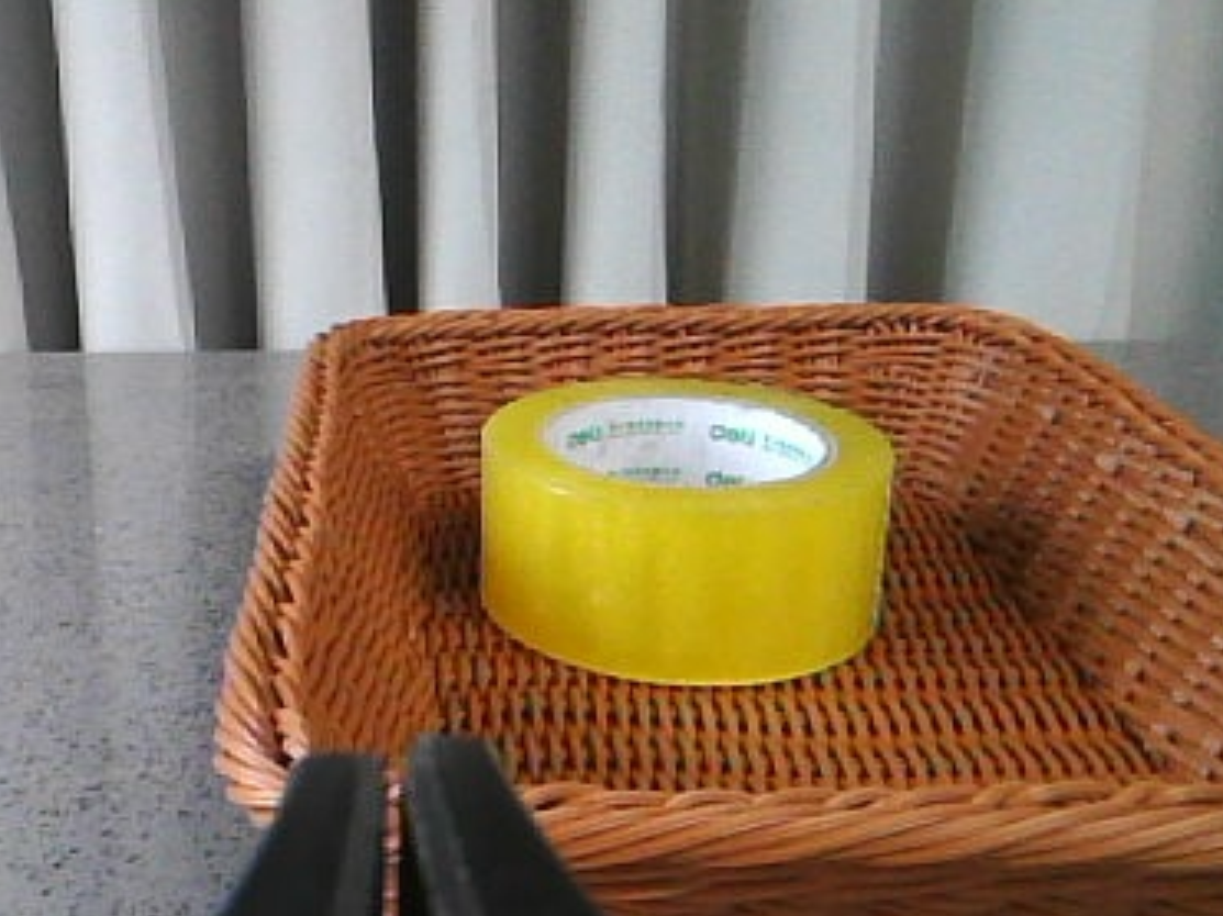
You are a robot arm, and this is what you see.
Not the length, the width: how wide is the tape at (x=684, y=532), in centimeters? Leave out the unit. 10.9
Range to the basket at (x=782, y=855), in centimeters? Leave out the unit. 25.5
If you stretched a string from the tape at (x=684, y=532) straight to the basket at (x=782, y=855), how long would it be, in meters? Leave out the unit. 0.149
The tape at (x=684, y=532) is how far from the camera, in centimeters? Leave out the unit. 39.7
